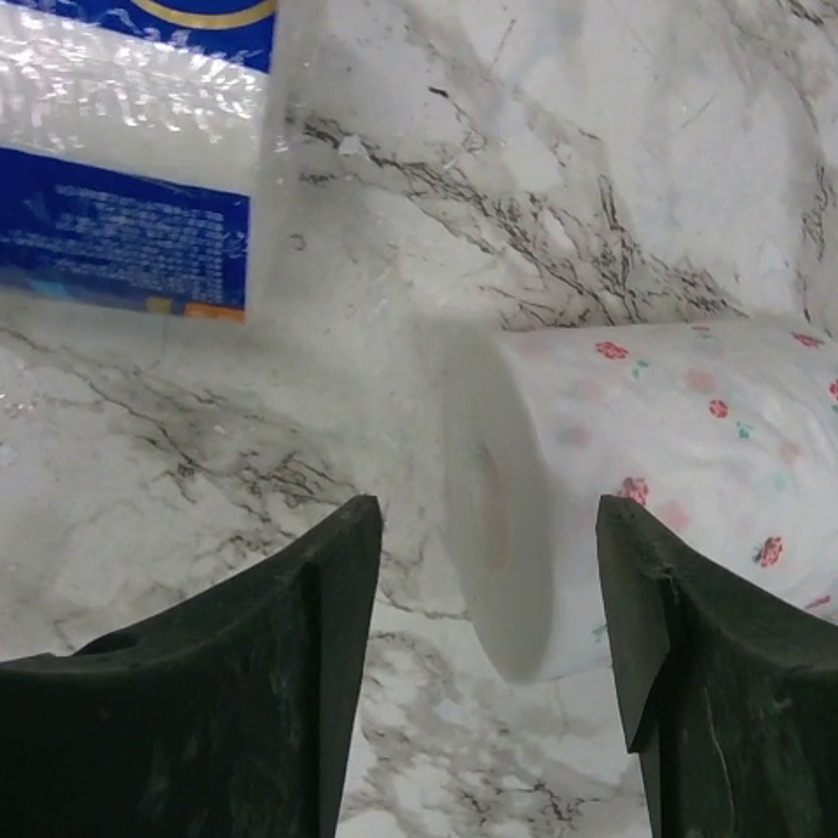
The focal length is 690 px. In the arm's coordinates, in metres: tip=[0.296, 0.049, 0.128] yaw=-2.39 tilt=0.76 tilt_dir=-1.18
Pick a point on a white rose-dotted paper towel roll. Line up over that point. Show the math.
White rose-dotted paper towel roll: at (744, 428)
Spot straight below the gripper: (397, 420)
Gap right in the picture ~ 0.078 m
Gap up in the picture ~ 0.009 m
Picture right, in the arm's axes = (cos(yaw), sin(yaw)) = (cos(-2.39), sin(-2.39)) = (-0.731, -0.683)
Picture up, in the arm's axes = (-sin(yaw), cos(yaw)) = (0.683, -0.731)
Move = gap right * picture right + gap up * picture up = 0.078 * (-0.731, -0.683) + 0.009 * (0.683, -0.731) = (-0.051, -0.060) m
New position = tip + move = (0.296, 0.049) + (-0.051, -0.060) = (0.245, -0.011) m
Distance to move = sqrt((-0.051)**2 + (-0.060)**2) = 0.079 m
Lined up before moving (within 0.02 m)? 0.079 >= 0.02, so no
